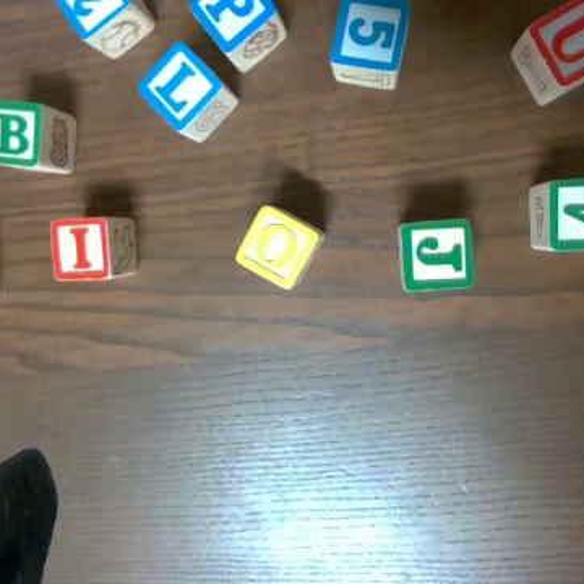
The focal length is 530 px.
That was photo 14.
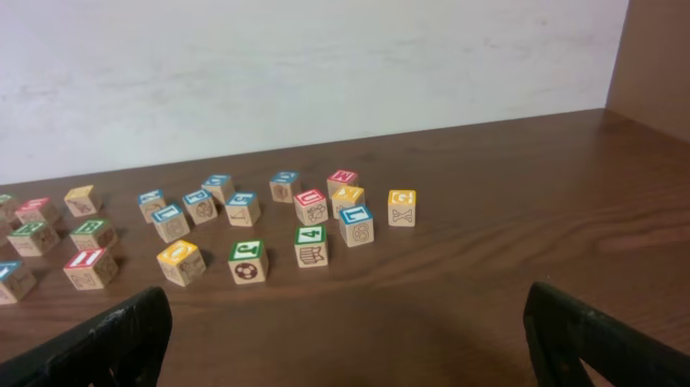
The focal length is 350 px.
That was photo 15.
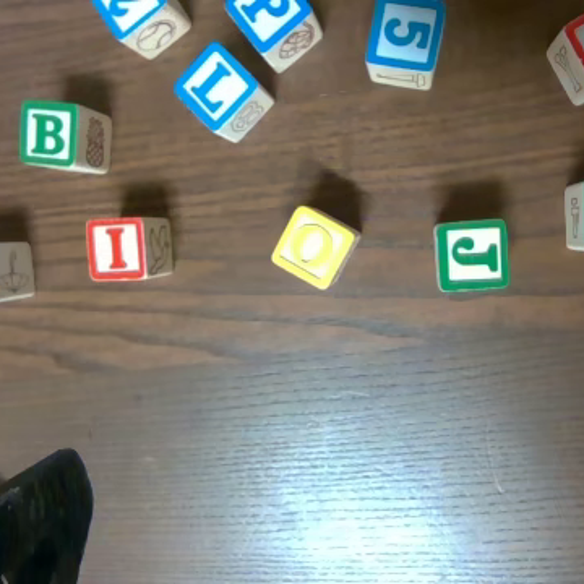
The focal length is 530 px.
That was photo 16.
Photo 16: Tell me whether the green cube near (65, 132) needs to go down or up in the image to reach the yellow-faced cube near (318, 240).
Down.
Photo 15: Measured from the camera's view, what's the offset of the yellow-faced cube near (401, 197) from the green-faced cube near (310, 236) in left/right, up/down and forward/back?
Right 0.099 meters, up 0.038 meters, forward 0.044 meters.
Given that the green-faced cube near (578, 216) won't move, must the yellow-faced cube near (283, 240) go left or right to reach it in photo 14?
Right.
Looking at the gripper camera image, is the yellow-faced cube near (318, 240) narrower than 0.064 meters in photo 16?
Yes.
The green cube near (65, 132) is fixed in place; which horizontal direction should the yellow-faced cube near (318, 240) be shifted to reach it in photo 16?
Left.
